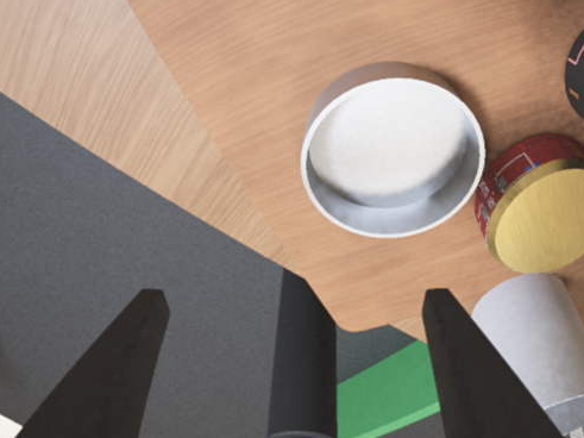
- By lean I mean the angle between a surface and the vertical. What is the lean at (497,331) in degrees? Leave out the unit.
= 0
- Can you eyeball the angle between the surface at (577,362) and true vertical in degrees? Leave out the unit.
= 0
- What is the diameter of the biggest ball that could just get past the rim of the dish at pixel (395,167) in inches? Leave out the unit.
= 3
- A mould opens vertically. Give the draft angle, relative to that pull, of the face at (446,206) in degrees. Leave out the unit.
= 2
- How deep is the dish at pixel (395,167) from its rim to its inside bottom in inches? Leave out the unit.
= 1
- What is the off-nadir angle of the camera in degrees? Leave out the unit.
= 39
